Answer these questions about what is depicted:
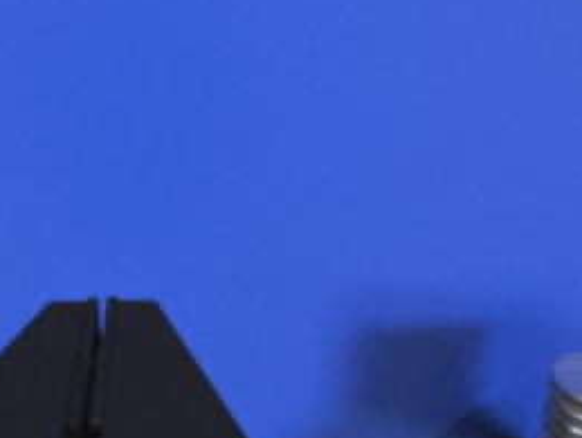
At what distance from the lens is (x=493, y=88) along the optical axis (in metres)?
0.138

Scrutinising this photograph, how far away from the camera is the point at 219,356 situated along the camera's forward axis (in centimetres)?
15.0

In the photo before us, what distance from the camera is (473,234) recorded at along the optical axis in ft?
0.482

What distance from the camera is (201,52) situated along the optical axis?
0.431 feet
